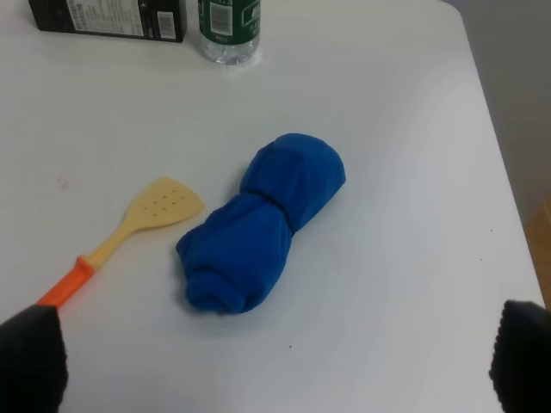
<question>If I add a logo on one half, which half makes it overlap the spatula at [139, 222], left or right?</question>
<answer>Left.</answer>
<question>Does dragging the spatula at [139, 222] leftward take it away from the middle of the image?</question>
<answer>Yes.</answer>
